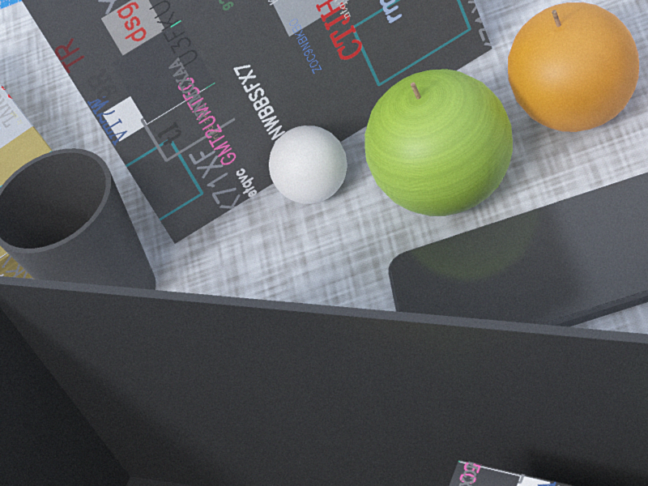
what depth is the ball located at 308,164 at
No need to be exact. 103 cm
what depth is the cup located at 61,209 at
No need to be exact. 105 cm
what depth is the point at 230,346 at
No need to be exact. 83 cm
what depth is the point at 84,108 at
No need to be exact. 117 cm
